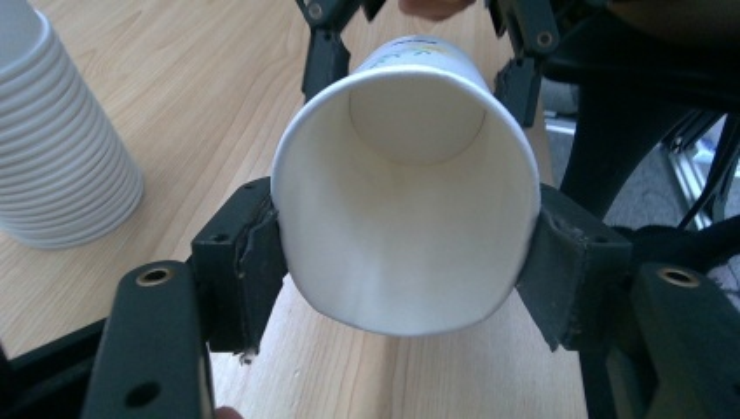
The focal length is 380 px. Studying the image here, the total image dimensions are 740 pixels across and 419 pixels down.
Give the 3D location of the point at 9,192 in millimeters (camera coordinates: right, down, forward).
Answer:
(-163, -8, 170)

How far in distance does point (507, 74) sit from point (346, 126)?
62mm

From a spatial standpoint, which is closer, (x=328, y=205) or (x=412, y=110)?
(x=328, y=205)

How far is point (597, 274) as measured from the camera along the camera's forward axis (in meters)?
0.073

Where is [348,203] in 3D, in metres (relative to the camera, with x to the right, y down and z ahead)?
(-0.007, -0.002, 0.121)

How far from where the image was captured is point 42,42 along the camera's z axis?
154 mm

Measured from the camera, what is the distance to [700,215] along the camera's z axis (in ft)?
3.099

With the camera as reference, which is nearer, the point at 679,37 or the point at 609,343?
the point at 609,343

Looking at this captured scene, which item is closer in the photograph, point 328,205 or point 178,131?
point 328,205

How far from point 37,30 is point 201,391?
182mm

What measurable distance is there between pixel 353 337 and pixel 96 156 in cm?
15.9

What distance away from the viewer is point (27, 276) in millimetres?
196

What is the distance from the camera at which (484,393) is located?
0.176m

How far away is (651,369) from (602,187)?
1.350 ft

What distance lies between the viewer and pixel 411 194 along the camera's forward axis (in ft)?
0.450

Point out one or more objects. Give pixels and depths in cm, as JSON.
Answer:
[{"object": "paper cup", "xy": [405, 187], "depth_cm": 14.0}]

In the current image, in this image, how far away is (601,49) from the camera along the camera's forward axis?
1.027ft

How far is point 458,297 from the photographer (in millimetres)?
100
